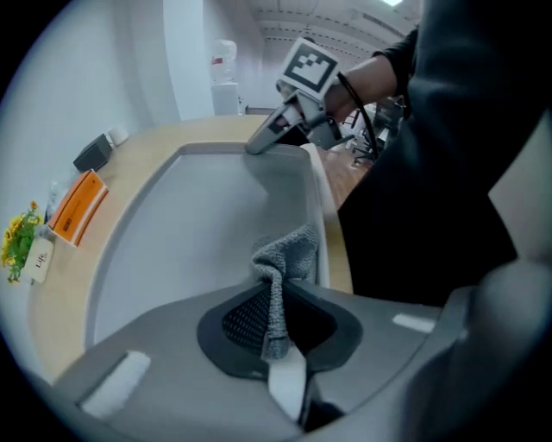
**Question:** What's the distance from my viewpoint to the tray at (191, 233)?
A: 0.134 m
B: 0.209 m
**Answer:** A

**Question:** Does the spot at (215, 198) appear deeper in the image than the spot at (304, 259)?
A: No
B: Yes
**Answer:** B

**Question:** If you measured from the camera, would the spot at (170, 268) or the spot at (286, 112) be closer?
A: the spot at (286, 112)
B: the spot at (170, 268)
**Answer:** B

